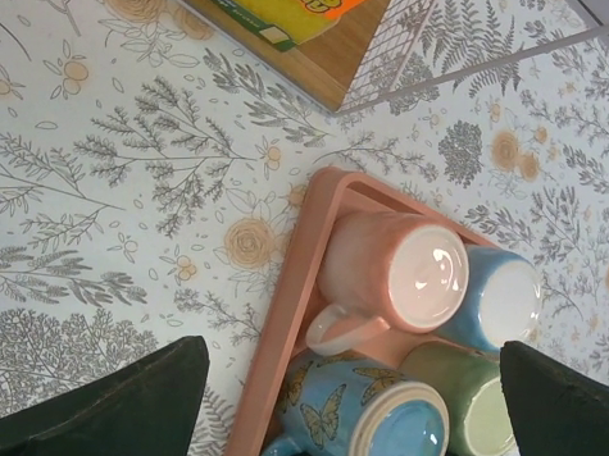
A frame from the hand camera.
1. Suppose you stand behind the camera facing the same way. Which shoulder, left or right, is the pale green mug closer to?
Right
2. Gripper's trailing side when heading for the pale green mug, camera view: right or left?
Left
